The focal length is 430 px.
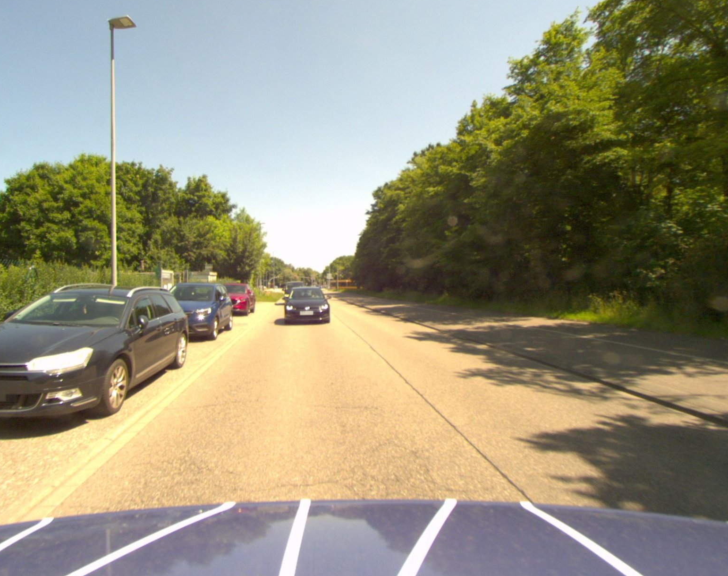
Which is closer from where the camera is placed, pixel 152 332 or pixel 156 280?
pixel 152 332

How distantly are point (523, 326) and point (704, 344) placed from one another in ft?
17.3

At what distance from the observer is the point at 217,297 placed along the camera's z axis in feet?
40.4

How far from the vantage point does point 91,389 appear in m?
4.20

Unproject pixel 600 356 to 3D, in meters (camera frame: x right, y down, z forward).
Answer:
(4.82, 1.43, 9.81)

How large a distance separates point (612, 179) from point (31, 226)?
128ft

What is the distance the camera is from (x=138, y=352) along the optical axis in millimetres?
5363

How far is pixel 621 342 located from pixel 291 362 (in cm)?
796

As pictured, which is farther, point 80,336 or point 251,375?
point 251,375

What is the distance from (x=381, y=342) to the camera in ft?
39.1

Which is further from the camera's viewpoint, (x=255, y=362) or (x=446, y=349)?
(x=446, y=349)

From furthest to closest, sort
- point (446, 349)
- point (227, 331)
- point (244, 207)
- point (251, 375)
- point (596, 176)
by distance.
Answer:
1. point (244, 207)
2. point (596, 176)
3. point (227, 331)
4. point (446, 349)
5. point (251, 375)

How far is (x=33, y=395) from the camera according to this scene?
146 inches

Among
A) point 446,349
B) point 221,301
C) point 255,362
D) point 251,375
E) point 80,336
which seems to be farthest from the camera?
point 221,301

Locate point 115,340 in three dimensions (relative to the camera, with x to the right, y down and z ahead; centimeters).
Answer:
(-321, 68, 513)

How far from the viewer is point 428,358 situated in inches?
371

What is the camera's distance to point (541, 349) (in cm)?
1097

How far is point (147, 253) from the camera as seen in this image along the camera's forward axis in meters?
40.0

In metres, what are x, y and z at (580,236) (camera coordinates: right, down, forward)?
(11.21, -2.75, 24.78)

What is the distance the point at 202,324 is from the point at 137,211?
3478 cm

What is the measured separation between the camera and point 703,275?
13829 millimetres

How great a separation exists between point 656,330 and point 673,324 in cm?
89

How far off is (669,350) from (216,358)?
9.76m
